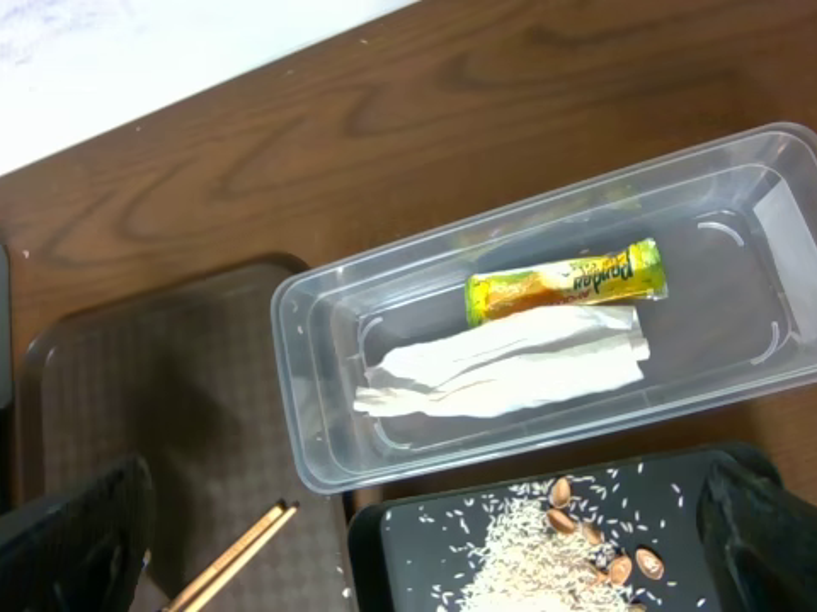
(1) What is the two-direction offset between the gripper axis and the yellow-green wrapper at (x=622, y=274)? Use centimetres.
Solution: 13.2 right, then 6.2 down
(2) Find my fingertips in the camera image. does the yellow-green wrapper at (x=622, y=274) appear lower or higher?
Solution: higher
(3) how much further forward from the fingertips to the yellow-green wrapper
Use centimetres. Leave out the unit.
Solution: 26.8
